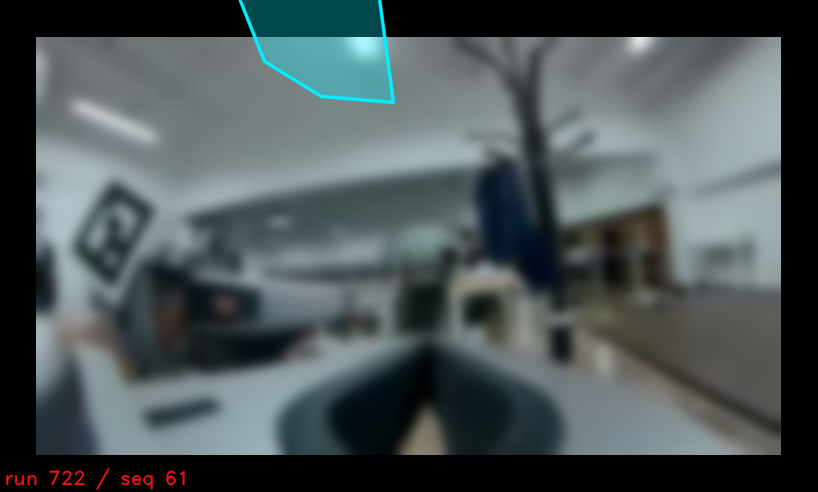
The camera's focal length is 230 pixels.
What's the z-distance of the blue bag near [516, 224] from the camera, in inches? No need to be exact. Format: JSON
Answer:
{"estimate_in": 18}
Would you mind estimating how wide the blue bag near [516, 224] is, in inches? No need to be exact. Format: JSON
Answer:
{"estimate_in": 4}
